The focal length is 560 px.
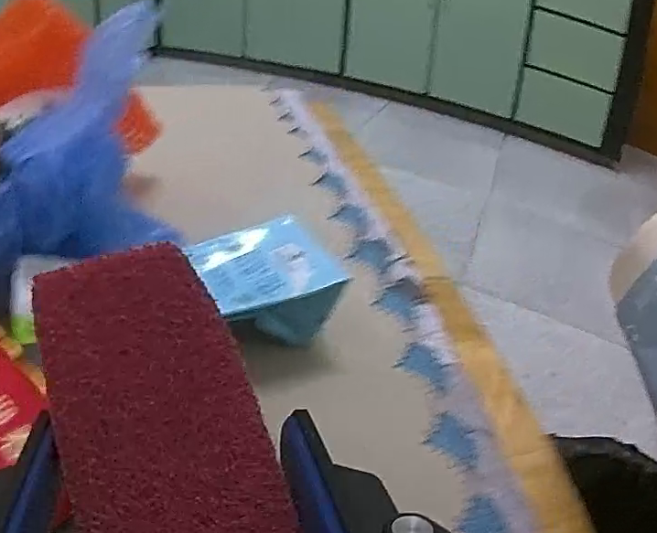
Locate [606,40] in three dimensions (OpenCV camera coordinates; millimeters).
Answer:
(1069, -795, 1759)

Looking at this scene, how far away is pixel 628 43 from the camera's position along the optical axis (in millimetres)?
1728

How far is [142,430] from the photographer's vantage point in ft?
0.33

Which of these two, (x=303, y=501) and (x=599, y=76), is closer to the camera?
(x=303, y=501)

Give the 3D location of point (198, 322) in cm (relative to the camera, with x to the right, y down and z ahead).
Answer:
(-2.7, 1.2, 11.5)

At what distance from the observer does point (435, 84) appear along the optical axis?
2104 mm

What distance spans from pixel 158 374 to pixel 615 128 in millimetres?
2201

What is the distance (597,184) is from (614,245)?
1.431 feet

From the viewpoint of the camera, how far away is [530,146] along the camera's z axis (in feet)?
6.59

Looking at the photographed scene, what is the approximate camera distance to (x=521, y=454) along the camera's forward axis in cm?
20.5

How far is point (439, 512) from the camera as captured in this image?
0.552 feet

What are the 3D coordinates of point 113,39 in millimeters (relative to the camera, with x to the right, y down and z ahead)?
(-64, -73, 158)

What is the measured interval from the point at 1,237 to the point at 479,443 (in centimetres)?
19.1

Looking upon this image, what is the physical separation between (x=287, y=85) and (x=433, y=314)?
6.846 feet

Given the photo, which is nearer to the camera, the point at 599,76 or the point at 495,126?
the point at 599,76

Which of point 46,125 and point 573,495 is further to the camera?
point 573,495

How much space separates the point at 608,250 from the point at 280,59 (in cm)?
153.9

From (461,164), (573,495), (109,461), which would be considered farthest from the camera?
(461,164)

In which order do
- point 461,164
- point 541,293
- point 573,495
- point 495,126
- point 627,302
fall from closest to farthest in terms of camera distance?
point 627,302 → point 573,495 → point 541,293 → point 461,164 → point 495,126

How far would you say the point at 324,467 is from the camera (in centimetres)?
9.8

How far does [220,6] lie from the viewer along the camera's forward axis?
2244 millimetres

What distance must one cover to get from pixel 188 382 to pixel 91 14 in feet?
7.55

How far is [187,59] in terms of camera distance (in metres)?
2.41
